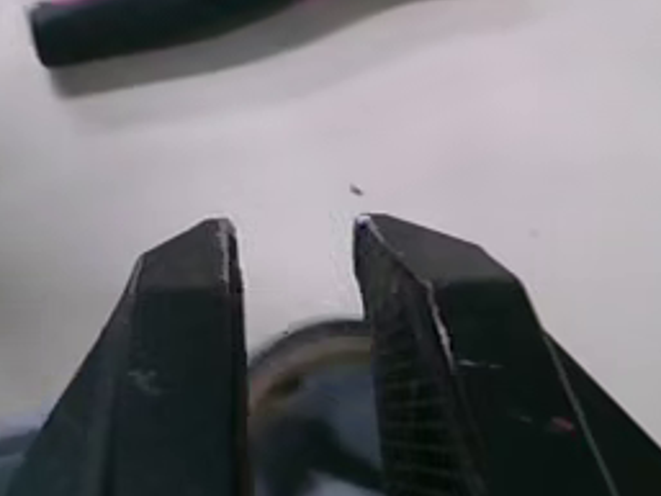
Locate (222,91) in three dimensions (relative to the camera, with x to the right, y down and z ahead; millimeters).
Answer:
(-22, -32, 204)

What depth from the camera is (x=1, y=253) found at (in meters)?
0.18

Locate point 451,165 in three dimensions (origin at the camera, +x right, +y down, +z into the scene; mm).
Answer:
(22, -16, 194)

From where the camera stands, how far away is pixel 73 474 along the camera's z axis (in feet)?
0.21

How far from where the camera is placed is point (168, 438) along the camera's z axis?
0.214 feet

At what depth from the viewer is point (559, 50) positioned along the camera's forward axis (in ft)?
0.68

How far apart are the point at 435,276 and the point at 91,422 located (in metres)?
0.03

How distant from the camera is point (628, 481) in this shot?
2.68 inches

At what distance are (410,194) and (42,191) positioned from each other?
0.231ft

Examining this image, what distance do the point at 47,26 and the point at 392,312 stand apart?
13.9 cm

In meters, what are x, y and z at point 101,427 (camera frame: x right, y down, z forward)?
(-0.015, 0.012, 0.067)

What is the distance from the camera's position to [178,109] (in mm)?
201

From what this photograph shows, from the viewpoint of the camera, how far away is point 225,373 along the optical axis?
2.75 inches

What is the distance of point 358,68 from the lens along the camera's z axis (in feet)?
0.68

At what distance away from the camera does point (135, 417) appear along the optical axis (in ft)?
0.22
